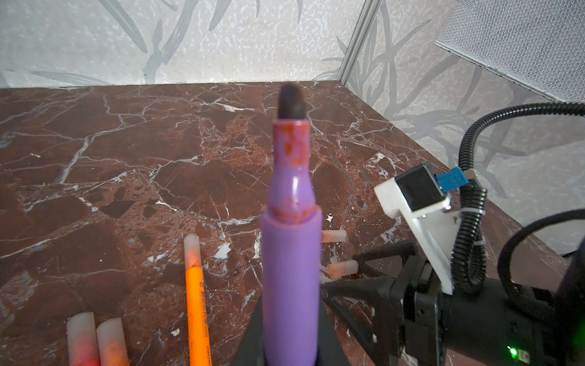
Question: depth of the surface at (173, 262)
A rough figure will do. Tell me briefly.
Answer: I'd say 22 cm.

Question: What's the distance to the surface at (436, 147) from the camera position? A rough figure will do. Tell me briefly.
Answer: It's 59 cm away.

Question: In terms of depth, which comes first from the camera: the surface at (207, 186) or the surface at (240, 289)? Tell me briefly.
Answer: Should be the surface at (240, 289).

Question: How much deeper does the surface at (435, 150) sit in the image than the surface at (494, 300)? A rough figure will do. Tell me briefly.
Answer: I'd say 46 cm.

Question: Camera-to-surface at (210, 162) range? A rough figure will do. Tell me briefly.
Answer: The depth is 32 cm.

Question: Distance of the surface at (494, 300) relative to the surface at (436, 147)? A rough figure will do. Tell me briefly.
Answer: They're about 56 cm apart.

